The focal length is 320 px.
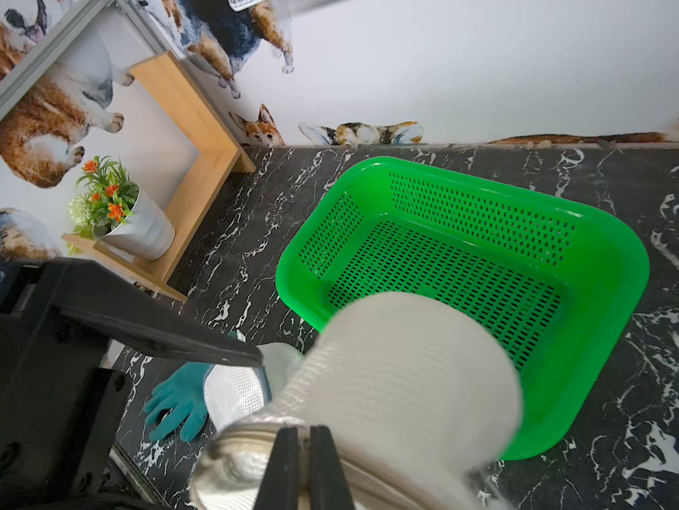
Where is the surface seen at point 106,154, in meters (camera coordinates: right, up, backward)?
(-0.514, 0.205, -0.643)

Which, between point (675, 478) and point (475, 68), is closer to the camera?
point (675, 478)

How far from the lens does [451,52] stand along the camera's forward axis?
507 millimetres

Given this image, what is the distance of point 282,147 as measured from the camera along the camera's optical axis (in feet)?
2.664

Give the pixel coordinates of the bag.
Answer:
(403,368)

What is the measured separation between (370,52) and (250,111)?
1.207 ft

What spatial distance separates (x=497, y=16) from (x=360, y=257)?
14.16 inches

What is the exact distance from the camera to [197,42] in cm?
66.9

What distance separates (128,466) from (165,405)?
12.4 centimetres

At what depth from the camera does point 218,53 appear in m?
0.673

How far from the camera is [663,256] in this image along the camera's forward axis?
411 millimetres

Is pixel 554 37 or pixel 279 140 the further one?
pixel 279 140

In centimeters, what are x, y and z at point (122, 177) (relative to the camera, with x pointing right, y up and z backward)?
(-43.4, 14.3, -58.6)

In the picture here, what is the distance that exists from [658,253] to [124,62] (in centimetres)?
95.5

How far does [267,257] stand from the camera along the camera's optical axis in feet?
2.110

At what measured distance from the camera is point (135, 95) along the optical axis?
67.4 cm

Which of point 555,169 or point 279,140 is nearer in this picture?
point 555,169

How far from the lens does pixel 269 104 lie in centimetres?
74.5
